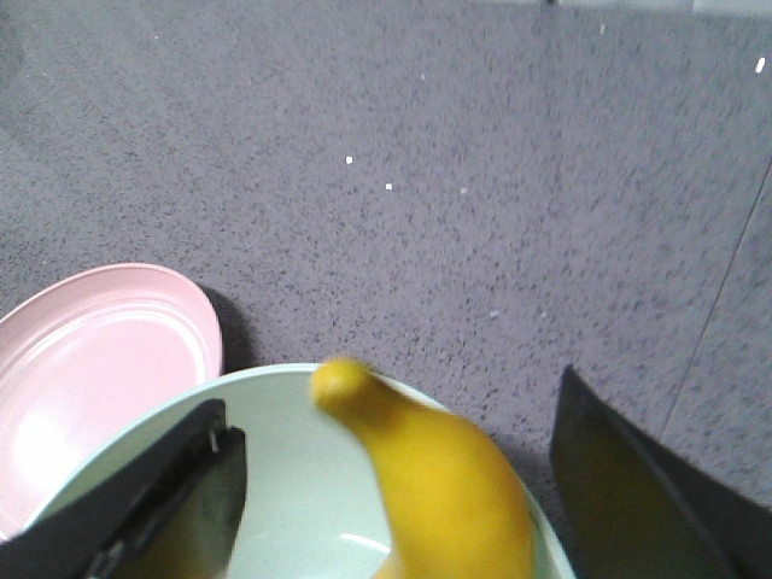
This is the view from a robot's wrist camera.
In this image, the plate near (122, 337) sits on the gripper's left.
The depth at the plate near (122, 337) is 38 centimetres.
